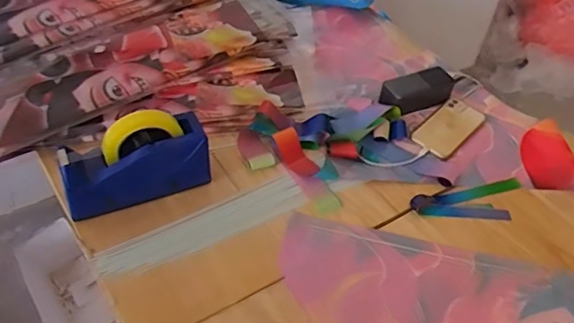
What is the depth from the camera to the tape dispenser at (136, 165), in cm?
77.9
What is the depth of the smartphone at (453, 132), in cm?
97.5
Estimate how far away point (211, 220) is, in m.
0.78
